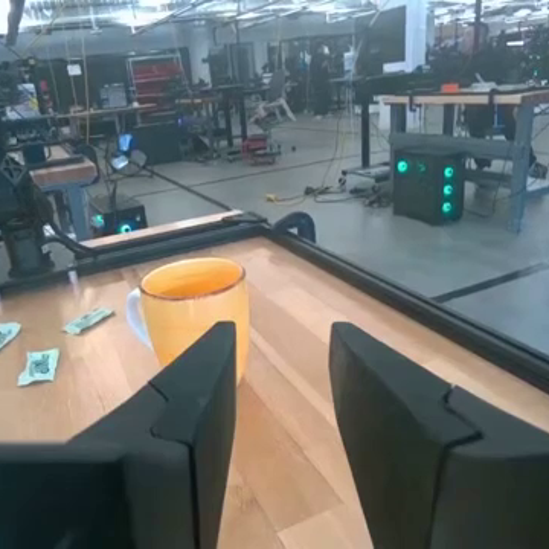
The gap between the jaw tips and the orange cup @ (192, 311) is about 10.5in.
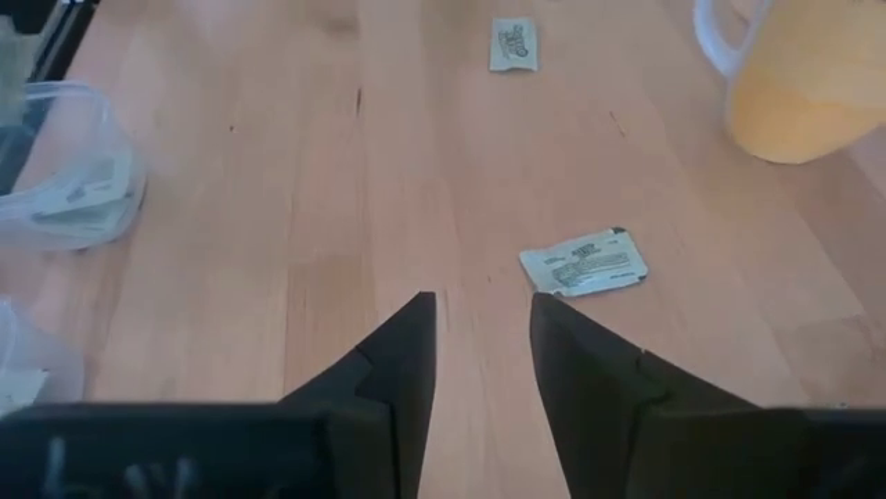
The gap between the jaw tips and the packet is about 5.4in.
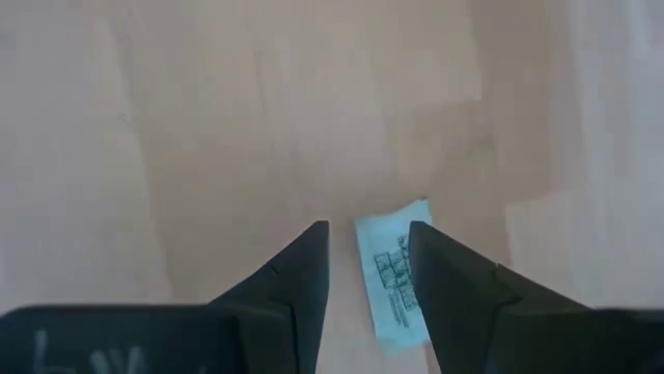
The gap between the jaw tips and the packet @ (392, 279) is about 1.4in.
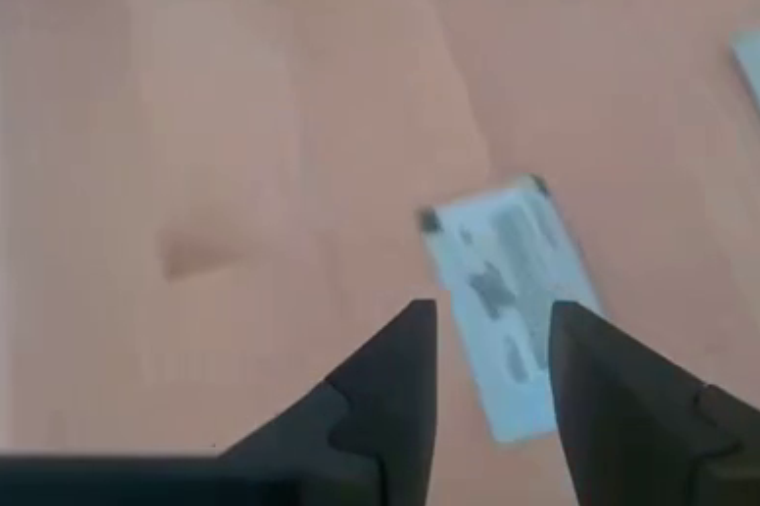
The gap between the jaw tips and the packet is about 2.0in.
